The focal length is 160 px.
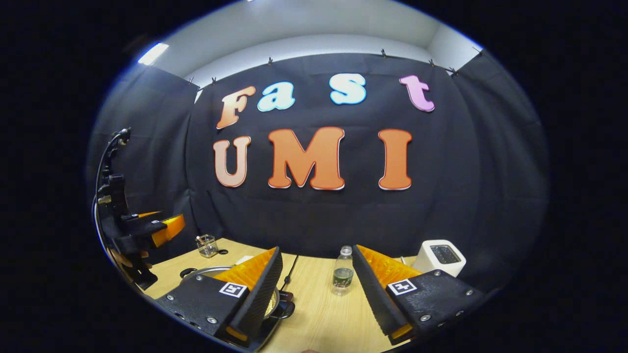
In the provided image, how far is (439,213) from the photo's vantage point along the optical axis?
58.9 cm

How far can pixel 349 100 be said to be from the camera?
0.657m

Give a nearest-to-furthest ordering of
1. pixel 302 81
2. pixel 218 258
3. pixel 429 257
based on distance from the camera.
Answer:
pixel 429 257, pixel 218 258, pixel 302 81

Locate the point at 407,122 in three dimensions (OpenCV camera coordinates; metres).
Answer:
(0.441, -0.310, 0.607)

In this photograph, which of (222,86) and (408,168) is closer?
(408,168)

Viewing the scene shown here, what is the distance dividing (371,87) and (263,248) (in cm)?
111.7

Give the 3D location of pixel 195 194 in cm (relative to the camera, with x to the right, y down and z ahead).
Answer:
(-75.9, 10.3, 78.6)

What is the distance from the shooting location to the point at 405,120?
1.997ft

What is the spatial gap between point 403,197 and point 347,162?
31.7 cm

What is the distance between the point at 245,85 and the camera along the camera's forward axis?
28.89 inches

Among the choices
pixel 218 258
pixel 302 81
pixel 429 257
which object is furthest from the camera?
pixel 302 81

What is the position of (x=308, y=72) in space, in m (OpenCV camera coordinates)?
(-0.035, -0.668, 0.672)

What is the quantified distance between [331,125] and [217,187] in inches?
28.56

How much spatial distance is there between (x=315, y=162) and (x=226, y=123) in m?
0.584

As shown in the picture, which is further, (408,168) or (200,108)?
(200,108)

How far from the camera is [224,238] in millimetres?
802

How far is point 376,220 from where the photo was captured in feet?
2.162

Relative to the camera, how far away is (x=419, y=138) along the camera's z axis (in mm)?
600

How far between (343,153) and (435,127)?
20.36 inches

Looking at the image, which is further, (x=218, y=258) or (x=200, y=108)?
(x=200, y=108)

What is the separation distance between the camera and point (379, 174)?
0.649m

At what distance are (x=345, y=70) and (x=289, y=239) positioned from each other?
105.0 cm

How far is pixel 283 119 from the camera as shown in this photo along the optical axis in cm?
70.2
